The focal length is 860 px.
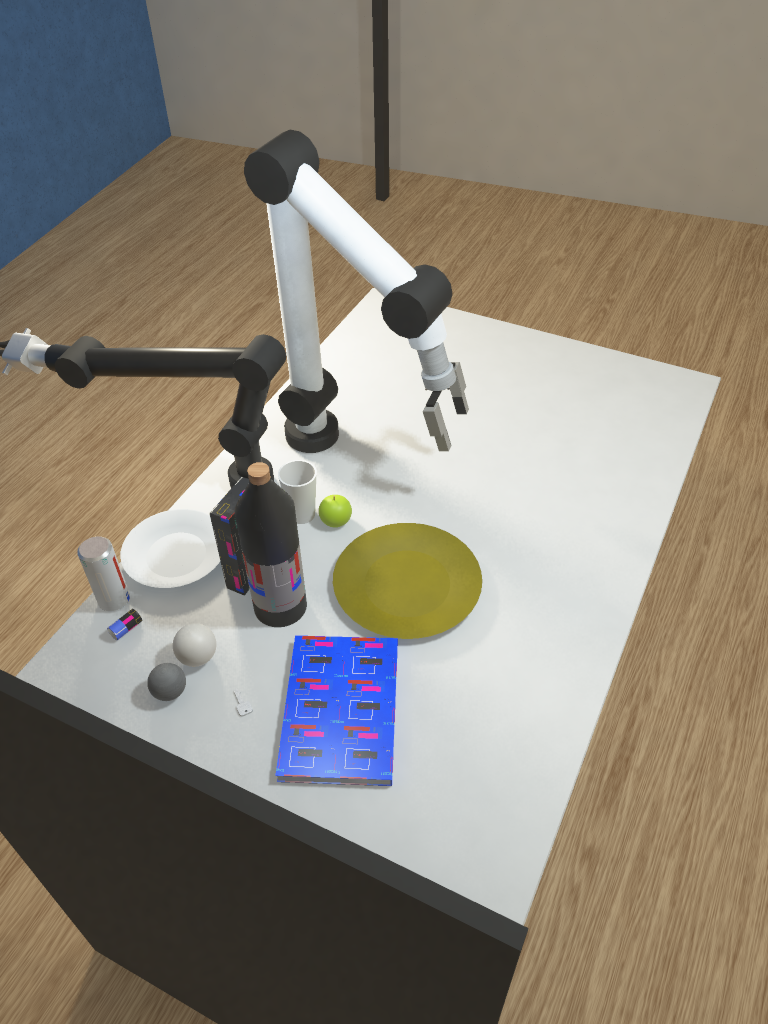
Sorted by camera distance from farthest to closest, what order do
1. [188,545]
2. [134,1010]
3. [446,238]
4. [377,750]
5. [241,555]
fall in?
1. [446,238]
2. [134,1010]
3. [188,545]
4. [241,555]
5. [377,750]

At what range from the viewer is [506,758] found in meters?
1.23

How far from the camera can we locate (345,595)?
1415 millimetres

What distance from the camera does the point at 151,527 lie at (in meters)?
1.53

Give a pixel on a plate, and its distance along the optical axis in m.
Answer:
(407, 580), 1.449 m

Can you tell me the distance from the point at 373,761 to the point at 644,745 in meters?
1.25

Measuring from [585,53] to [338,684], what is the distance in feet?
11.76

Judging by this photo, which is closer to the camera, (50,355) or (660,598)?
(50,355)

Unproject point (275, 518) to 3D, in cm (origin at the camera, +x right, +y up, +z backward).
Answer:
(-15.5, -0.9, -122.1)

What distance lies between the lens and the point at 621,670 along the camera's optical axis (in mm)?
2375

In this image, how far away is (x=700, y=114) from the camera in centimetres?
385.2

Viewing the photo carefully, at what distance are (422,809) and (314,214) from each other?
887 millimetres

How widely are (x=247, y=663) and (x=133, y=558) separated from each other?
0.30 meters

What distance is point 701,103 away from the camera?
12.534ft

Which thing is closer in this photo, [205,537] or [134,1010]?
[205,537]

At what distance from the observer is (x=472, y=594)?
1.41m

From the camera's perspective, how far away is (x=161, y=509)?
2827mm

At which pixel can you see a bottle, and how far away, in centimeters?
(271, 549), 125.3 centimeters

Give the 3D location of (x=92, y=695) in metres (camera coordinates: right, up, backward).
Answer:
(-0.445, -0.280, -1.306)
